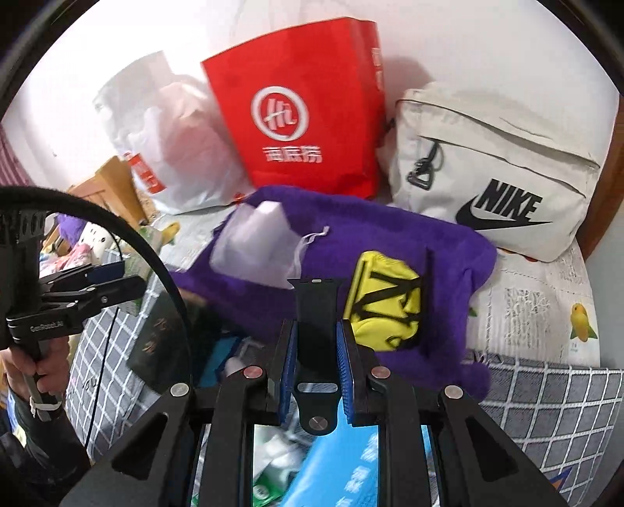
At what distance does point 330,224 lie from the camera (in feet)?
1.105

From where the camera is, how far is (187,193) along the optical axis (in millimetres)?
375

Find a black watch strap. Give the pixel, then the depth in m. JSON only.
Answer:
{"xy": [317, 312], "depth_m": 0.123}

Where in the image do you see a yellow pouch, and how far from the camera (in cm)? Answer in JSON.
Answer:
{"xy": [386, 304], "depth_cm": 22.9}

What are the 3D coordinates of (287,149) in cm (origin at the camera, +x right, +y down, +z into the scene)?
(-4.3, -16.6, 31.6)

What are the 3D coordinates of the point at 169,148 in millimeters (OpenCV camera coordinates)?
(-235, -188, 298)

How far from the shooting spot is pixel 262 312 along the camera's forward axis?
0.270 m

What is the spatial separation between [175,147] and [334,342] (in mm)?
380

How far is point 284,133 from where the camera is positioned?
293 millimetres

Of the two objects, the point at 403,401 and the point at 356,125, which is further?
the point at 356,125

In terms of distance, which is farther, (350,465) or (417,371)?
(417,371)

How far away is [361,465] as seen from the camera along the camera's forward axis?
12.3 cm

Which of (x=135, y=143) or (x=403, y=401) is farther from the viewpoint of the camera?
(x=135, y=143)

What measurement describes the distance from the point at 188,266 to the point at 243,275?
0.137 metres

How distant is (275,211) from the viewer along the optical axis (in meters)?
0.306

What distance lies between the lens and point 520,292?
22.4 centimetres

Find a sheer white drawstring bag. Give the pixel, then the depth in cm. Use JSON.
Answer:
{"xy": [257, 242], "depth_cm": 28.2}

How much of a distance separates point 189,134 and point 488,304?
0.499m

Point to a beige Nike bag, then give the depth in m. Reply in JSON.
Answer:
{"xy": [495, 172], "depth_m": 0.206}

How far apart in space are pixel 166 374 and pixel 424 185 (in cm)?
35.9

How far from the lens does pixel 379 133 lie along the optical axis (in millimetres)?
291
